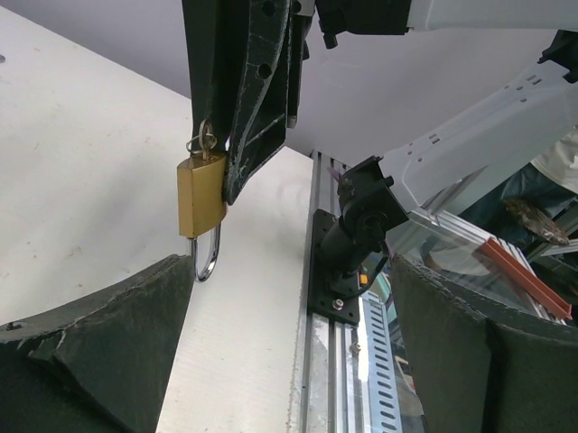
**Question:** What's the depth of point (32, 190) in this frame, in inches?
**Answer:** About 14.0 inches

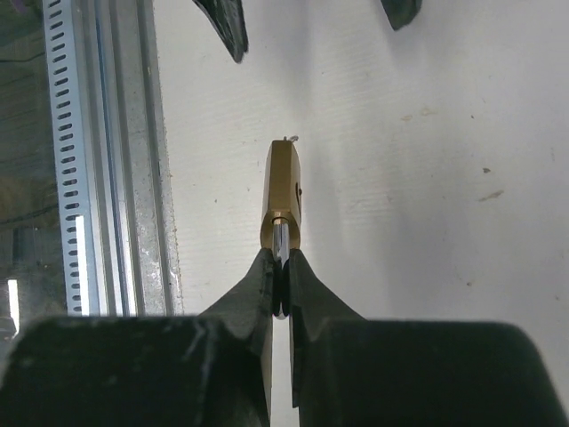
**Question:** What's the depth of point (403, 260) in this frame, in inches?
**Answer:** About 9.1 inches

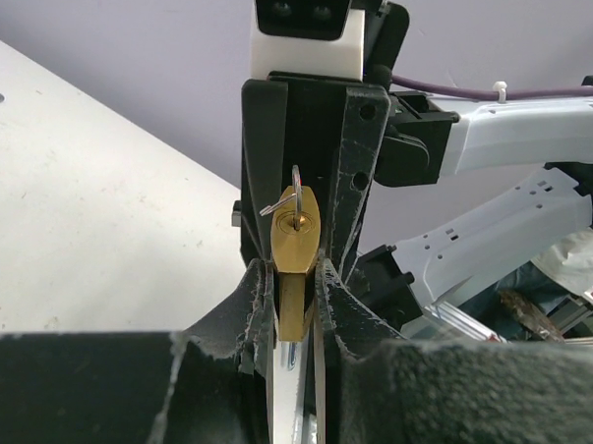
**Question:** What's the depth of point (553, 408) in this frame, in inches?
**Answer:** About 1.2 inches

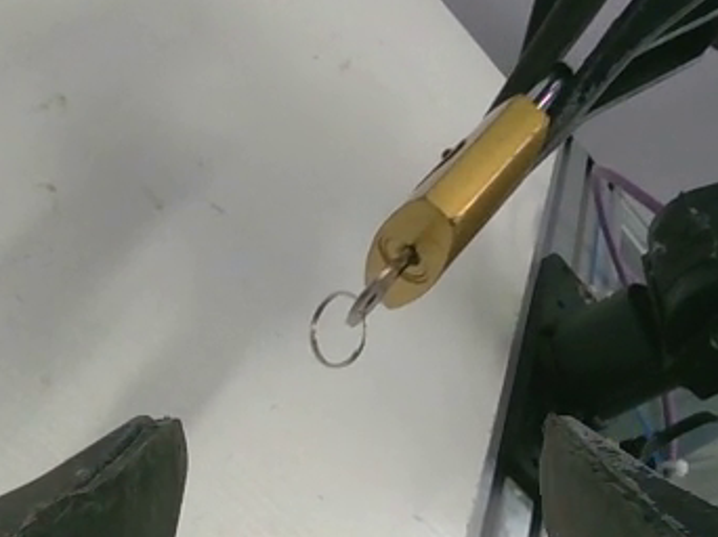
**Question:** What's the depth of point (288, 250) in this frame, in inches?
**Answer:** About 13.9 inches

